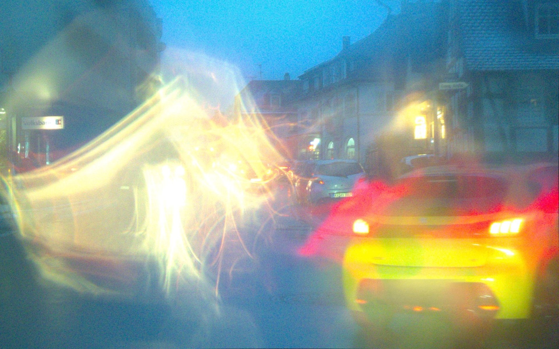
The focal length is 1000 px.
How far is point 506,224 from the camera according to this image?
7483 mm

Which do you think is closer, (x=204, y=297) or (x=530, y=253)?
(x=530, y=253)

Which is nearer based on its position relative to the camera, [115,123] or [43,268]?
[43,268]

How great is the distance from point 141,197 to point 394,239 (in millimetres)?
38523

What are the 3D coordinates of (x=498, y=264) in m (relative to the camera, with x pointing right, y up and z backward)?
(1.63, -0.69, -7.38)

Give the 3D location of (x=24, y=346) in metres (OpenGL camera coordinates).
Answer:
(-2.06, -1.42, -8.11)

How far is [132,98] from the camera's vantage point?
4963 cm

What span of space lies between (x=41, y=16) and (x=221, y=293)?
26.9 meters

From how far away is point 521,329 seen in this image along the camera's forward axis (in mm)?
7317

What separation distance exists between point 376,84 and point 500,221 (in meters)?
69.0

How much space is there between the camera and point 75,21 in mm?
36241

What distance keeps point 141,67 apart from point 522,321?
1903 inches

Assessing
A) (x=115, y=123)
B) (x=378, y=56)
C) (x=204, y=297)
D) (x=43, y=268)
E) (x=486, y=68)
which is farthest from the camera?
(x=378, y=56)

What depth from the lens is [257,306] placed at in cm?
1036

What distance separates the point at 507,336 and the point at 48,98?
100 ft

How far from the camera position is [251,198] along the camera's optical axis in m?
49.2

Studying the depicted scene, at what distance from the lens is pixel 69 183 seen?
39.4 meters

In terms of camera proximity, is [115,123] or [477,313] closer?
[477,313]

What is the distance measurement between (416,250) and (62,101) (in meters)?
29.9

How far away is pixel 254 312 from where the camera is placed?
9.71 metres

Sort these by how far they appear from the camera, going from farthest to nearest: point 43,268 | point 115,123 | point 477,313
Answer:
1. point 115,123
2. point 43,268
3. point 477,313

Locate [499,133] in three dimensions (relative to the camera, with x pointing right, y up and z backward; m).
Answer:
(6.38, 1.06, -28.67)

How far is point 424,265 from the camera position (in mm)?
7576
